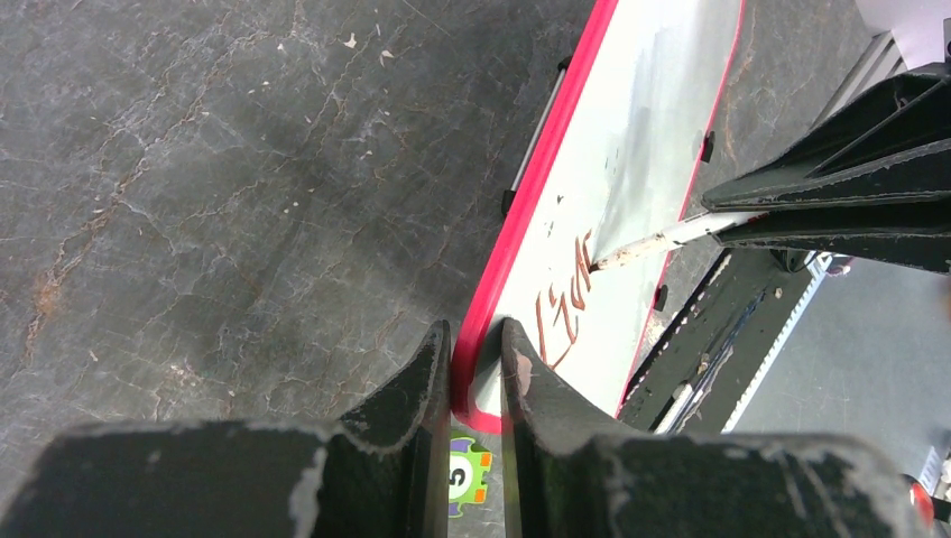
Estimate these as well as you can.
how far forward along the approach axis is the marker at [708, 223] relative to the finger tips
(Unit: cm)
5.6 cm.
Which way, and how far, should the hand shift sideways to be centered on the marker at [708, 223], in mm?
Best guess: 92 mm right.
